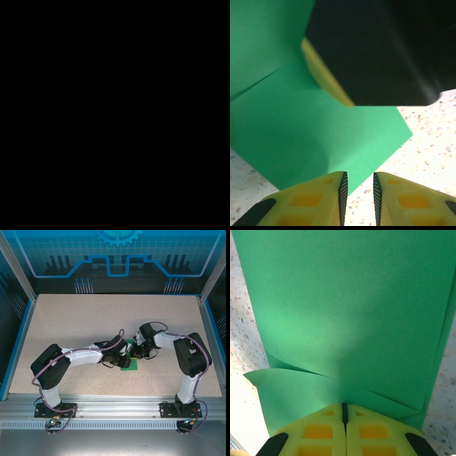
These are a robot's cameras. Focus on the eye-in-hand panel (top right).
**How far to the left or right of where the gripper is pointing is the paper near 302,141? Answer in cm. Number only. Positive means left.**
3.5

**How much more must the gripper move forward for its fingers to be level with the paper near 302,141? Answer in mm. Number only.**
22

